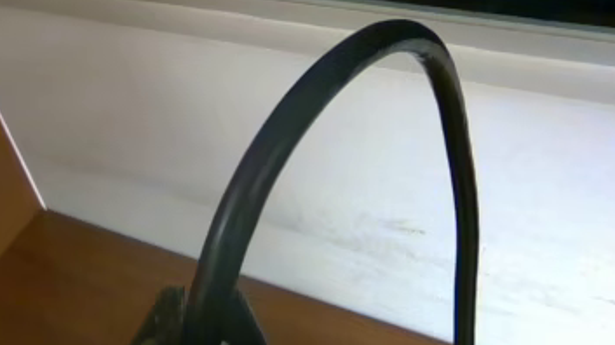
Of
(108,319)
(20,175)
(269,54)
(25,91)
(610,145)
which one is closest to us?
(610,145)

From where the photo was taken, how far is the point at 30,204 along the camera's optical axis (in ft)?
2.656

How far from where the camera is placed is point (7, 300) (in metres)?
0.716

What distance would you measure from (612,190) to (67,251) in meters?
0.650

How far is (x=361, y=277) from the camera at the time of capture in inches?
26.54

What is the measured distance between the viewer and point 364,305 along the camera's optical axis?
27.97 inches

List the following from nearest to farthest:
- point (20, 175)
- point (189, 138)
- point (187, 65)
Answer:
1. point (187, 65)
2. point (189, 138)
3. point (20, 175)

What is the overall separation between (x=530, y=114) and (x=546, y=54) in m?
0.045

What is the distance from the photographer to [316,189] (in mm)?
595

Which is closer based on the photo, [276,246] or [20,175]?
[276,246]

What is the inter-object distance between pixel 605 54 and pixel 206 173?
39.3 cm

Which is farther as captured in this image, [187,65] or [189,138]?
[189,138]

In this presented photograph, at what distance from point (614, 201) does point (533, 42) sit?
0.466 feet

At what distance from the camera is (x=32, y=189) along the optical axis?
0.804 metres

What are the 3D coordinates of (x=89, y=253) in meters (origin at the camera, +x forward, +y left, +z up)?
(0.772, 0.307, -0.115)

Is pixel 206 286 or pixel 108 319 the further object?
pixel 108 319

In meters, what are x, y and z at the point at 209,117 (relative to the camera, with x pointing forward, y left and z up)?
(0.571, 0.101, 0.056)

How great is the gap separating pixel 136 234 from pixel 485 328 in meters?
0.453

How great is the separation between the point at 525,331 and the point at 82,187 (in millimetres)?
560

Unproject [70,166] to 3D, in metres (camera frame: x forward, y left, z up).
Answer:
(0.728, 0.320, 0.007)

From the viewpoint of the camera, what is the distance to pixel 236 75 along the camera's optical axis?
522 mm

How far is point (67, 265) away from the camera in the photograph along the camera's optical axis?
75.6cm

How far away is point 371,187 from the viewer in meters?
0.566
